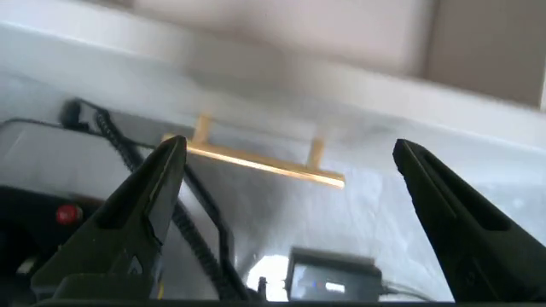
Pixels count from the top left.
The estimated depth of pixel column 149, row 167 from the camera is 4.1in.
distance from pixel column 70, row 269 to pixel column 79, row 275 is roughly 0.3in
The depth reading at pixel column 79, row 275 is 2.6in.
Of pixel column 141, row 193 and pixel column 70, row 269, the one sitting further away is pixel column 141, row 193.
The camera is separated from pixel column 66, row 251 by 2.9in.
